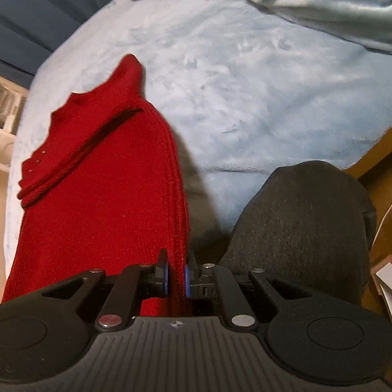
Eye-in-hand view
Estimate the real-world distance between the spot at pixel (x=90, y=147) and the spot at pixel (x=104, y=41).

Roughly 23.4 in.

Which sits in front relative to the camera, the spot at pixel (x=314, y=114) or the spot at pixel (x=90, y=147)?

The spot at pixel (x=314, y=114).

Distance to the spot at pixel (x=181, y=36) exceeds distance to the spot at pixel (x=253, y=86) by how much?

Roughly 4.9 in.

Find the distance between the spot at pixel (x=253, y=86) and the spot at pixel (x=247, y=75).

Roughly 1.1 in.

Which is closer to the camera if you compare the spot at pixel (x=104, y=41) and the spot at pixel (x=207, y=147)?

The spot at pixel (x=207, y=147).

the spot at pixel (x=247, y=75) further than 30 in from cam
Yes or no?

No.

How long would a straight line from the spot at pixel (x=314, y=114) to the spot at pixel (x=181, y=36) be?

Roughly 14.2 in.

